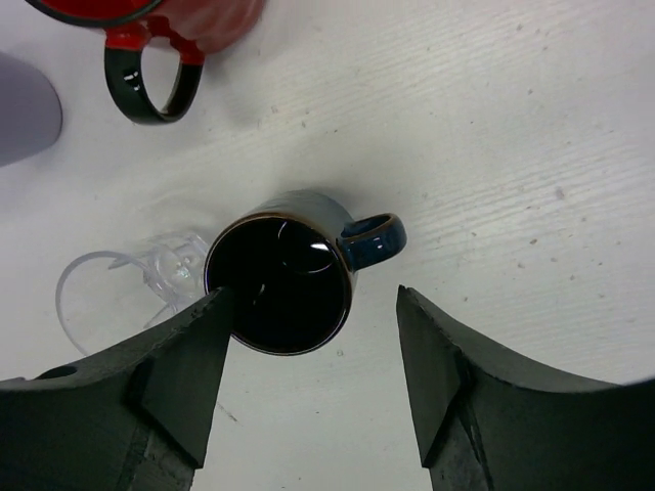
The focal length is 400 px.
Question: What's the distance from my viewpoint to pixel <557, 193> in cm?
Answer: About 22 centimetres.

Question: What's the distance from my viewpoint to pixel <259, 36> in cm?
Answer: About 21 centimetres.

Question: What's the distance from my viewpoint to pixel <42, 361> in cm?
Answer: About 29 centimetres.

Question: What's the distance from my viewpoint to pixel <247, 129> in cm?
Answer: About 23 centimetres.

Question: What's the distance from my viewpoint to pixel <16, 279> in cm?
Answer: About 28 centimetres.

